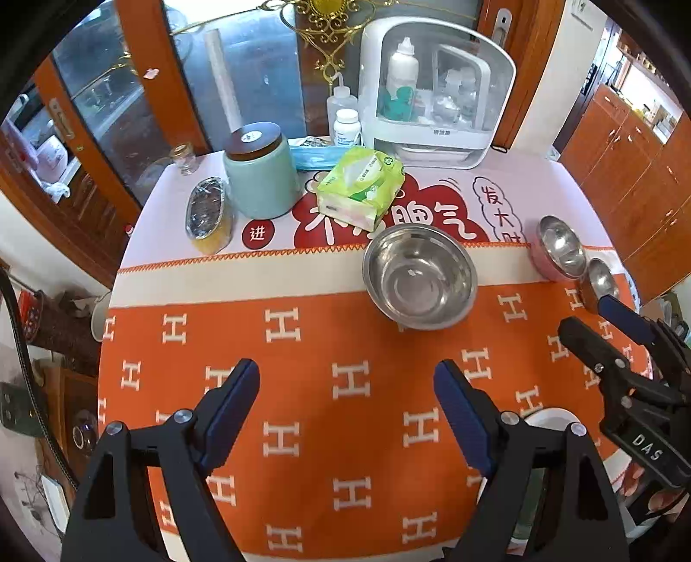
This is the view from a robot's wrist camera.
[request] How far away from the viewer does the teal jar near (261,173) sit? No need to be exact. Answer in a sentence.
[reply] That's 333 millimetres.
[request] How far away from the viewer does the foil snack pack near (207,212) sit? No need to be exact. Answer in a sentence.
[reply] That's 372 millimetres.
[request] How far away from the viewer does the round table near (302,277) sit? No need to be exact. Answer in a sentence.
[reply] That's 375 millimetres.
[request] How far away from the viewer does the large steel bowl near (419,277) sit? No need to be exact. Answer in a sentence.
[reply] That's 376 millimetres.
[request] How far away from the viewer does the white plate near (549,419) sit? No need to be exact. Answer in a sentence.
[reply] That's 267 millimetres.
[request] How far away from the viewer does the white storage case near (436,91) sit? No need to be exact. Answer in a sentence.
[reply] That's 346 millimetres.
